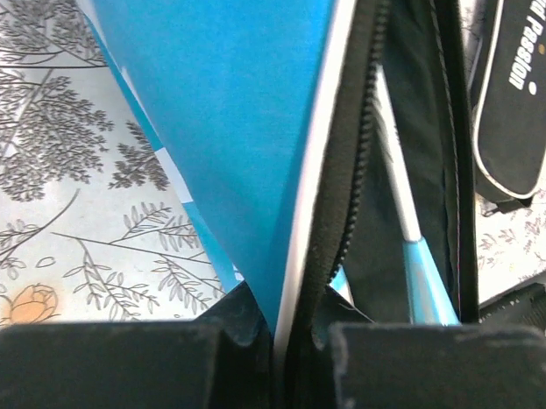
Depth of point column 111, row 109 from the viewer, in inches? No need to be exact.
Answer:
approx. 7 inches
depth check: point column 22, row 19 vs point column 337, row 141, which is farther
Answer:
point column 22, row 19
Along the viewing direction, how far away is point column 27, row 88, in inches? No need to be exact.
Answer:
approx. 7 inches
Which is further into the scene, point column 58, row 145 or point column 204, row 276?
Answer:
point column 204, row 276
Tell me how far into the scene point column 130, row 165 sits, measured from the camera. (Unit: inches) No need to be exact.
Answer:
approx. 7 inches
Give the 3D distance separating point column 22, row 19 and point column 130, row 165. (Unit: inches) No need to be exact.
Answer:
approx. 3 inches
